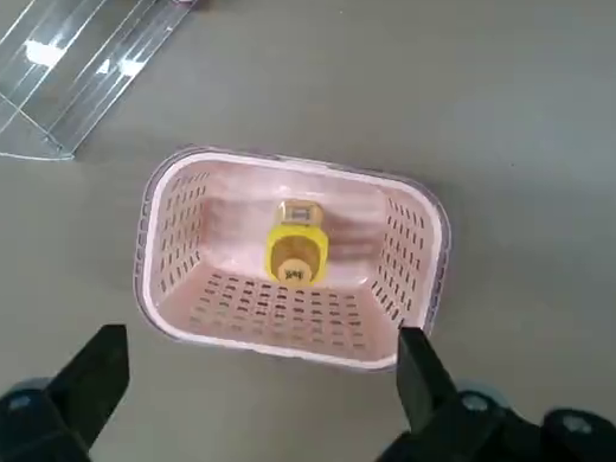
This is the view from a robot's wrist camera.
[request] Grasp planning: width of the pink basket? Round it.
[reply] 0.20 m
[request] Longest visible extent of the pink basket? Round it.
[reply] 0.30 m
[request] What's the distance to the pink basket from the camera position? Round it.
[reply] 0.56 m
